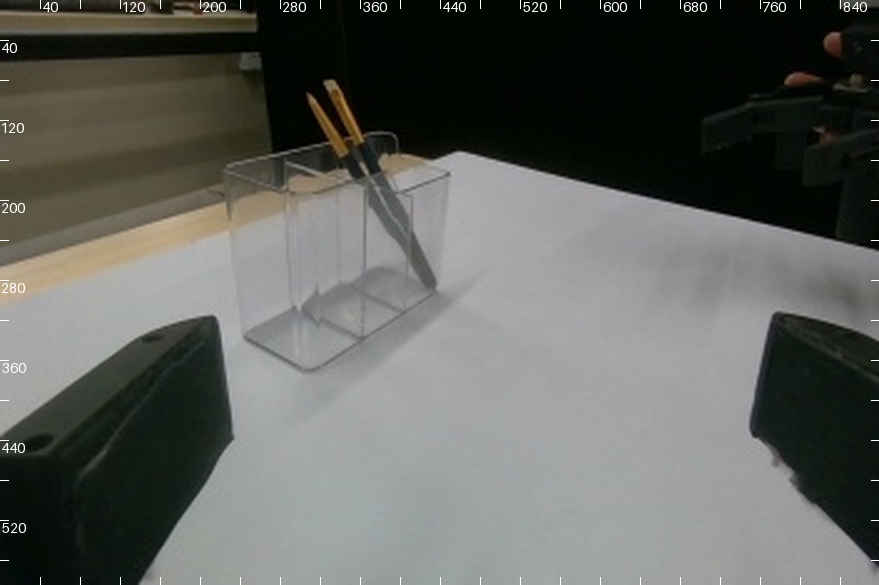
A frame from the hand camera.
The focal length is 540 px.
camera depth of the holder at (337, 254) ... 27 cm
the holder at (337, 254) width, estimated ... 13 cm
